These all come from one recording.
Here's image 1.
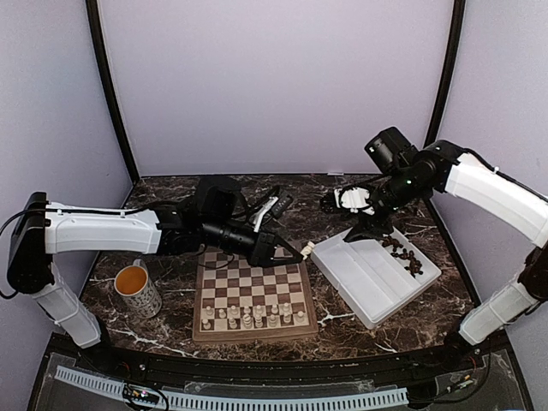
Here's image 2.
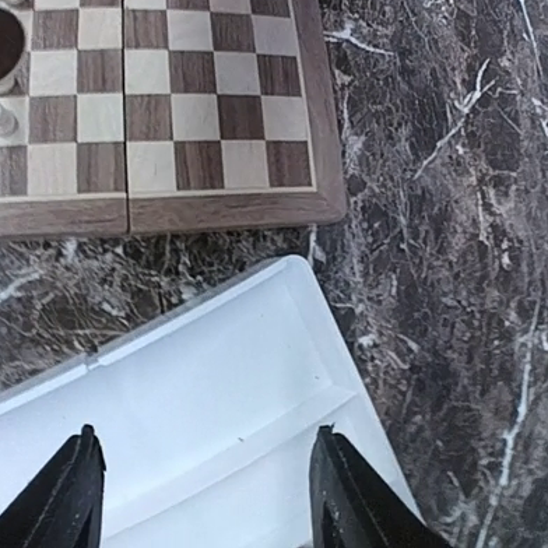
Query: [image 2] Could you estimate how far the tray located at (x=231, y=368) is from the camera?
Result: 30.1 centimeters
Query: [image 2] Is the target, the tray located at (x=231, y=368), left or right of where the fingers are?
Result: Right
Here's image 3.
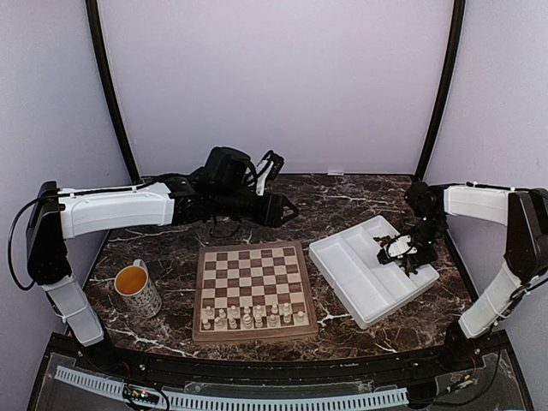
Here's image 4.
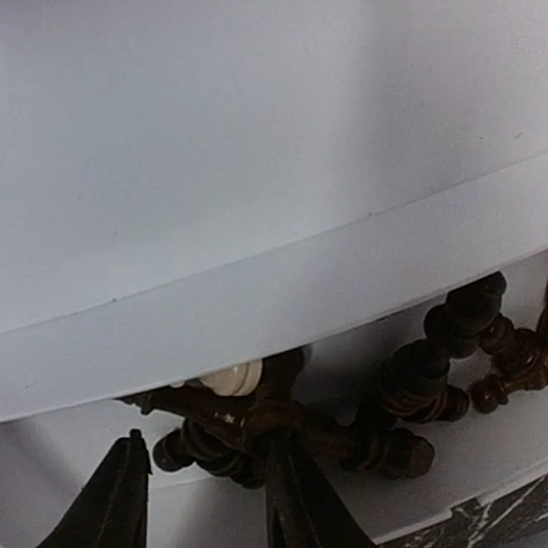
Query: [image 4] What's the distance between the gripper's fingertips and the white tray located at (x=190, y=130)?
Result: 6.9 centimeters
